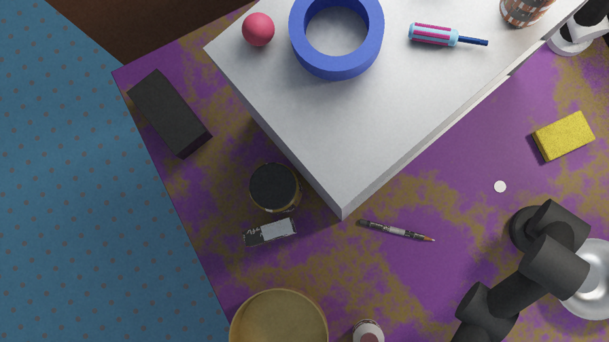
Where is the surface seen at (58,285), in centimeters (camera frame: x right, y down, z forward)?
(-71.7, 33.4, 204.6)

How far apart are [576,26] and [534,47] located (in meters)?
0.173

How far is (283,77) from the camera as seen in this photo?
33.56 inches

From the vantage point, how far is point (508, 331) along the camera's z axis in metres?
1.063

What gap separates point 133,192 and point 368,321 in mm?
1059

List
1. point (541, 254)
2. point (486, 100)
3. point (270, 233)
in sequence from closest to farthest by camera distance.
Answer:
point (541, 254) < point (270, 233) < point (486, 100)

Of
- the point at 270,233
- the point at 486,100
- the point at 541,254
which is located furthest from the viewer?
the point at 486,100

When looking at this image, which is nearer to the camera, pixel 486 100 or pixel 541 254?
pixel 541 254

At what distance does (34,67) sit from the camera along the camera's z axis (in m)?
2.118

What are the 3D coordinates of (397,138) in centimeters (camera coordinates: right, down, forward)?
(11.2, -3.9, 83.7)

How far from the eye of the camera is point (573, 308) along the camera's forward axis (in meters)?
1.225

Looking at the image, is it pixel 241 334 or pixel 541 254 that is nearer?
pixel 541 254

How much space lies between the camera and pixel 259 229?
48.20 inches

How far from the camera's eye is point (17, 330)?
2039 millimetres

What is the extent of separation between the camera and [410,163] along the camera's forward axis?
51.07 inches

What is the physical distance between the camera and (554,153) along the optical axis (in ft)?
4.104

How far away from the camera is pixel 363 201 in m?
1.284

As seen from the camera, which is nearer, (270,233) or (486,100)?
(270,233)

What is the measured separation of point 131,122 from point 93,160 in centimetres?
15.9

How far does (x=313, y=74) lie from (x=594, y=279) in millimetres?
722

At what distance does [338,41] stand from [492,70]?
0.188 metres

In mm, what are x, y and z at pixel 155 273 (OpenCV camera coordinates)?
(-433, 297, 2034)

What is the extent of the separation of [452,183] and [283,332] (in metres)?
0.411
